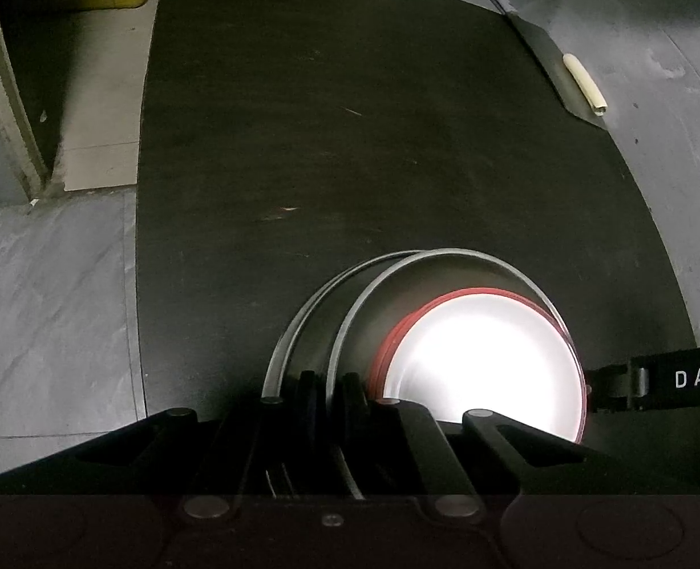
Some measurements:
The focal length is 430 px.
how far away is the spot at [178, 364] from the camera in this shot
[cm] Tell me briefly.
The depth of the spot at [178, 364] is 18.0 cm.
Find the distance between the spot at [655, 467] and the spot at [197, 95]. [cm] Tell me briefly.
The real-world distance between the spot at [655, 467] and the spot at [197, 95] is approximately 43.3 cm.
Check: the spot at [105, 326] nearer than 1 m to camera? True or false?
True
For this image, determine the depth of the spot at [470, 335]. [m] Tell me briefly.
The spot at [470, 335] lies at roughly 0.163 m from the camera.
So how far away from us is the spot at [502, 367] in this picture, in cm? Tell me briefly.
The spot at [502, 367] sits 16.3 cm from the camera.
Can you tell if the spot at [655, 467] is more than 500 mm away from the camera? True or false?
False
